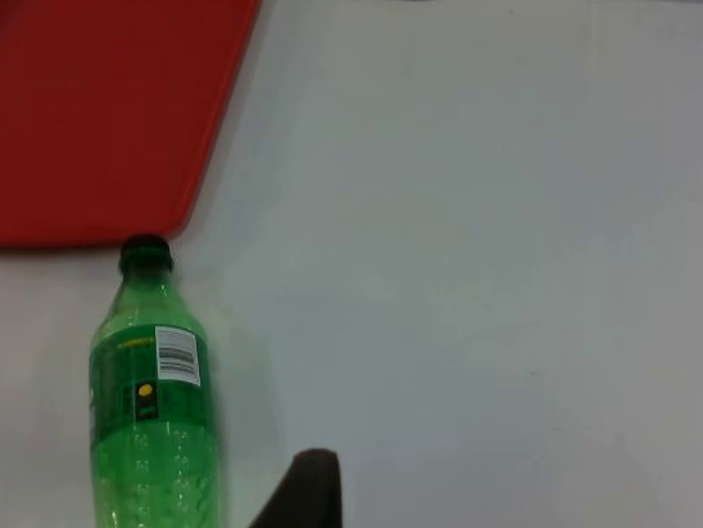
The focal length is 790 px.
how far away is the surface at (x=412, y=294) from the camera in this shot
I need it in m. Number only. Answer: 0.491
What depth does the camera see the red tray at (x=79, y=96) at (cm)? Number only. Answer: 62.6
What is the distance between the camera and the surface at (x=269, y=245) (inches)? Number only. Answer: 20.6
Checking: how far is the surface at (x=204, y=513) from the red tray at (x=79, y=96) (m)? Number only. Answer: 0.380
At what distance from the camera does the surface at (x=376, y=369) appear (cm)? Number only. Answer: 45.6
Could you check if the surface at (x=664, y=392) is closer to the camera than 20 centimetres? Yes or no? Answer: no
